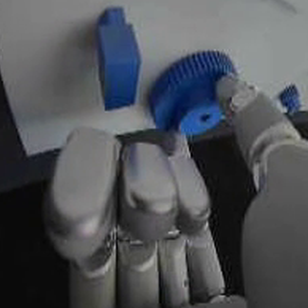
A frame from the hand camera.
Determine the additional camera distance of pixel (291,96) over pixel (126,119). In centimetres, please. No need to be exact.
approx. 4 centimetres

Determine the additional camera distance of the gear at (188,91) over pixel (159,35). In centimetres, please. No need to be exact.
approx. 3 centimetres

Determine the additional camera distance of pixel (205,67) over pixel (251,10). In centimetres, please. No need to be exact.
approx. 2 centimetres

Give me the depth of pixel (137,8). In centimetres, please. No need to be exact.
approx. 8 centimetres

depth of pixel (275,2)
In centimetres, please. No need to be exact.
approx. 9 centimetres

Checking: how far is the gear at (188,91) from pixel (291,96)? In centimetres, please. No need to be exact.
approx. 13 centimetres

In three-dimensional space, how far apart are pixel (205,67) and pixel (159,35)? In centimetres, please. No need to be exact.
approx. 3 centimetres

